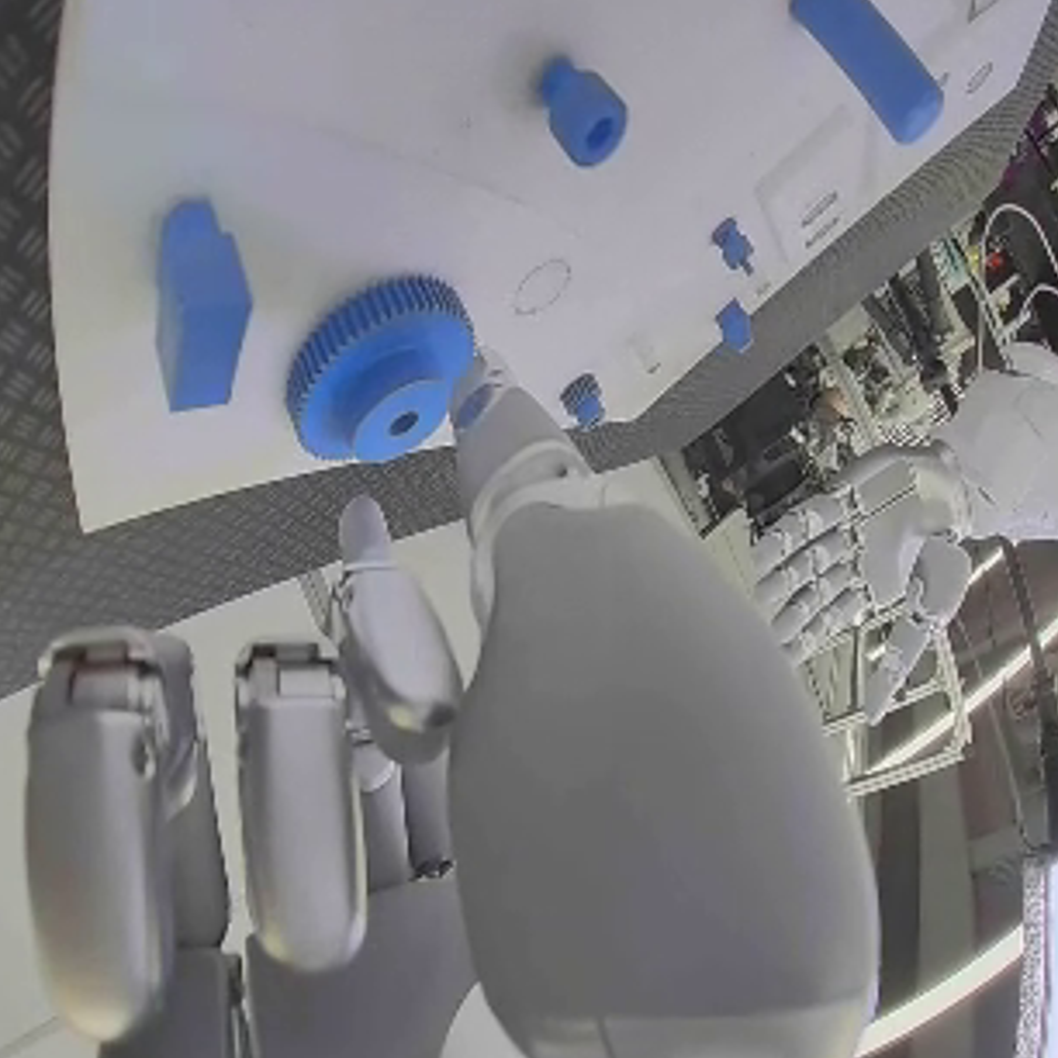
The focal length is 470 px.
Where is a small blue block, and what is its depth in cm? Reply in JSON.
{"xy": [202, 299], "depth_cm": 6.0}
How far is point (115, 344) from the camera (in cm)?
7.6
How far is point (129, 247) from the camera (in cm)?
6.2
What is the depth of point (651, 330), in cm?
23.2
